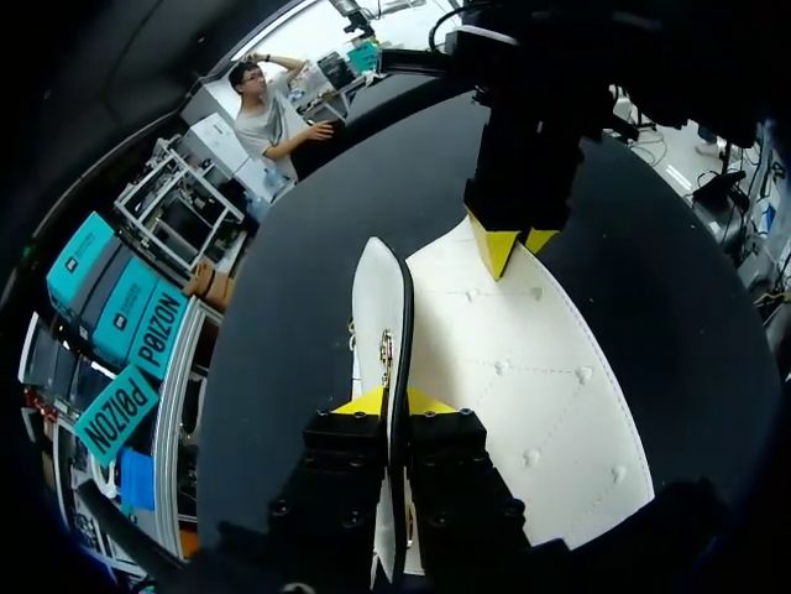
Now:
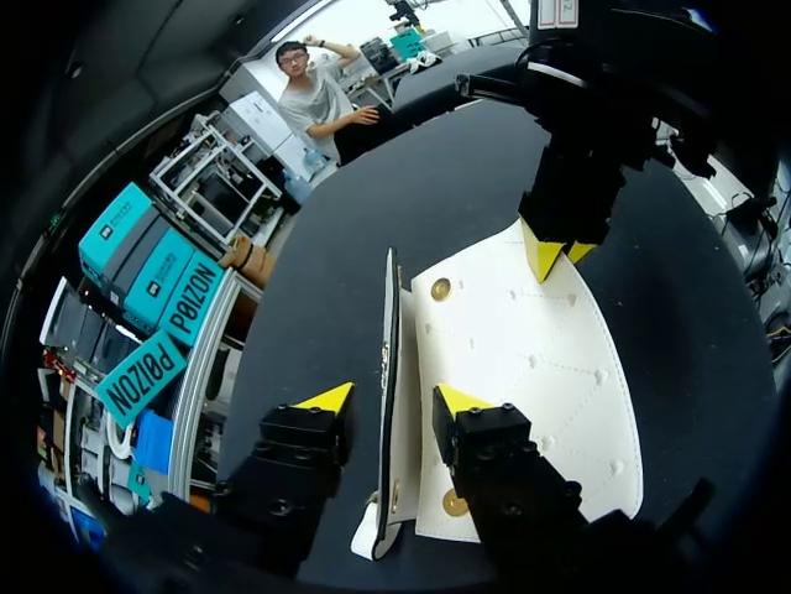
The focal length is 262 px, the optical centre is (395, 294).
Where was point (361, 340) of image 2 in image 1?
[313, 365]
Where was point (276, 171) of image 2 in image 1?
[237, 193]
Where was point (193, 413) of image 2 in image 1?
[171, 447]
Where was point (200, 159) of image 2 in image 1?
[163, 184]
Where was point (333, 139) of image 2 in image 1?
[289, 158]
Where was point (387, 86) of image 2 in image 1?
[344, 100]
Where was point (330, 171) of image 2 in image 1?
[288, 189]
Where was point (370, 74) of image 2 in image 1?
[327, 90]
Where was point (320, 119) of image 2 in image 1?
[276, 139]
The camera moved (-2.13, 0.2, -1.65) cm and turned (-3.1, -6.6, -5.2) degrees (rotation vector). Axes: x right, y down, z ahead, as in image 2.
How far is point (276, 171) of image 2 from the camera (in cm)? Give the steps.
In image 1: (237, 193)
Lens distortion: too large to triangulate
Estimated depth: about 324.8 cm
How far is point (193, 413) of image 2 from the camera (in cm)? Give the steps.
In image 1: (171, 447)
Lens distortion: too large to triangulate
Estimated depth: about 56.8 cm
